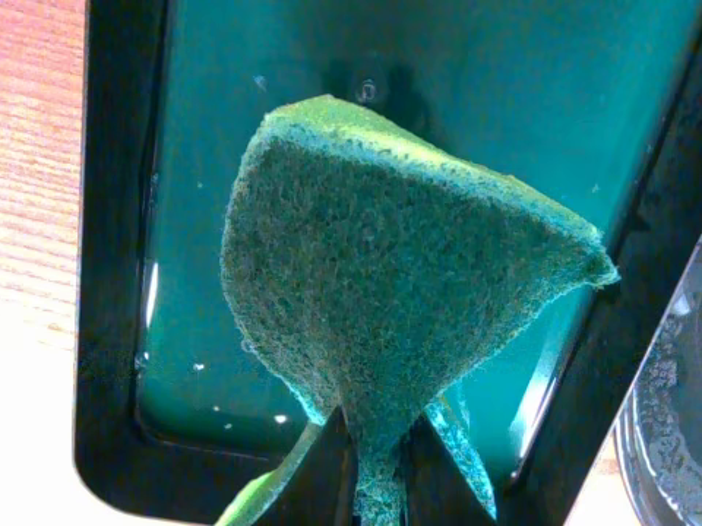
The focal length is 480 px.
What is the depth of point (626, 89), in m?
0.166
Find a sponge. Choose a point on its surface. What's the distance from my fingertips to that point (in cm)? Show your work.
Where the fingertips would meet: at (373, 431), depth ≈ 9.5 cm
Sponge: at (401, 254), depth ≈ 8.0 cm
Forward = object depth - fingertip depth = 8.0 - 9.5 = -1.5 cm
Right of the fingertips ≈ 0.5 cm
Down from the fingertips ≈ -3.5 cm
Total distance = √(forward² + right² + down²) = √((-1.5)² + 0.5² + (-3.5)²) = 3.8 cm
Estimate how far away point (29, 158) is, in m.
0.172
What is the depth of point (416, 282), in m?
0.081
